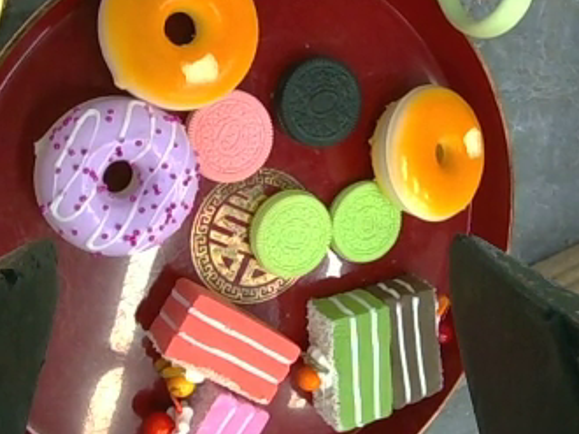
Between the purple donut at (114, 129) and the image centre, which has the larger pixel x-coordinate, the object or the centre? The centre
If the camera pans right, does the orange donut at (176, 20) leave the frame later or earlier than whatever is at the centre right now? Earlier
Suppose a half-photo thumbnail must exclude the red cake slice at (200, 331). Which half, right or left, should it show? Right
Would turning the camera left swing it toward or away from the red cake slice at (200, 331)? Toward
